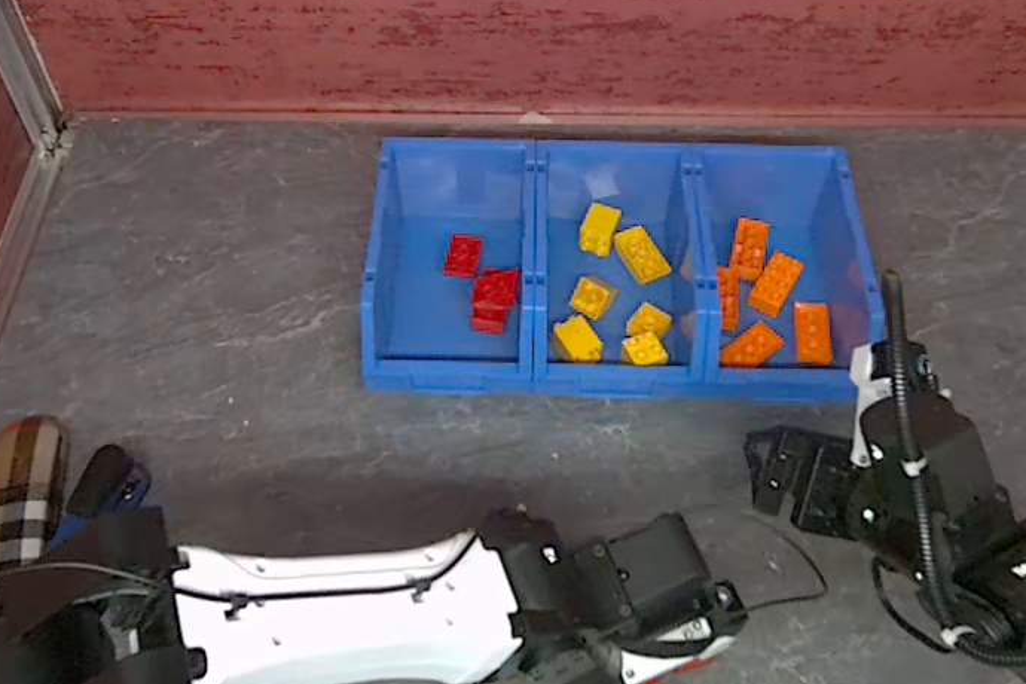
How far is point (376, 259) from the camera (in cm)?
98.1
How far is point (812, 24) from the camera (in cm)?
116.1
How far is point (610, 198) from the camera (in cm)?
113.8
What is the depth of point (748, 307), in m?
1.07
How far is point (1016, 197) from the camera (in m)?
1.18
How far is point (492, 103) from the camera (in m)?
1.25
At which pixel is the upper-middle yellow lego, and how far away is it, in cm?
(599, 222), 112.1 cm
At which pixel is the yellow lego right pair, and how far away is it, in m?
(589, 296), 1.069 m
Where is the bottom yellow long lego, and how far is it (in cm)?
(641, 255), 109.9 cm
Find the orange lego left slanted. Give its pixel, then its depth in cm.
(759, 344), 104.1 cm
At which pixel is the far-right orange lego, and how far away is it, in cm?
(750, 246), 110.6 cm
